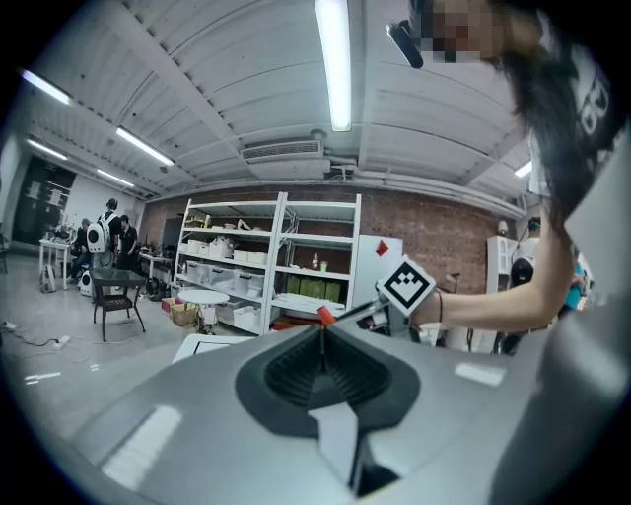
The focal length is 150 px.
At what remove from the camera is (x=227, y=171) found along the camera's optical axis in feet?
9.260

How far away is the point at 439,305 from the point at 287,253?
88.90 inches

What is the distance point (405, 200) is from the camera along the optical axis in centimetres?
228.0

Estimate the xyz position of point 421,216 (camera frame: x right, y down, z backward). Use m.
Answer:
(1.760, -0.617, -2.208)

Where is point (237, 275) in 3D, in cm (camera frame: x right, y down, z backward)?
(-106.9, 30.6, -181.4)

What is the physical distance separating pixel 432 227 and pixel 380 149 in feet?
5.053

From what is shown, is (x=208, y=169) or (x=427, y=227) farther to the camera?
(x=208, y=169)

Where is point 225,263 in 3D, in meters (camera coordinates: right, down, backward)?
(-1.526, 0.185, -2.216)

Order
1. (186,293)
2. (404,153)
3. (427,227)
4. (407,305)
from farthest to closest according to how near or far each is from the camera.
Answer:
1. (427,227)
2. (404,153)
3. (186,293)
4. (407,305)

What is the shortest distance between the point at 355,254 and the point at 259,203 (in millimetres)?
1472

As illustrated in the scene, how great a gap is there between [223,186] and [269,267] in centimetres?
254.3

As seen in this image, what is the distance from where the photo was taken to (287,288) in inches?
77.24

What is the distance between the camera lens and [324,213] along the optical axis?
2.088 metres

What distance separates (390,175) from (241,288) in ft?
8.768

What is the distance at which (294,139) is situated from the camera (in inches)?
76.58

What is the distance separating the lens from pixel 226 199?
114.11 inches

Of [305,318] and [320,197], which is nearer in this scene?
[305,318]

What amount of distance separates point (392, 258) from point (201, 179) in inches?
181.91

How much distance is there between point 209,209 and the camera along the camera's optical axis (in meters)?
2.361

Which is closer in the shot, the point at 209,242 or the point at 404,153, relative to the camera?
the point at 404,153

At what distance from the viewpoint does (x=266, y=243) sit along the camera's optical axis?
8.187 feet

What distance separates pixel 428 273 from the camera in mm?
2092

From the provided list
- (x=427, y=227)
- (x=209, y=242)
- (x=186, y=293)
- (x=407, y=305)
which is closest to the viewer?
(x=407, y=305)
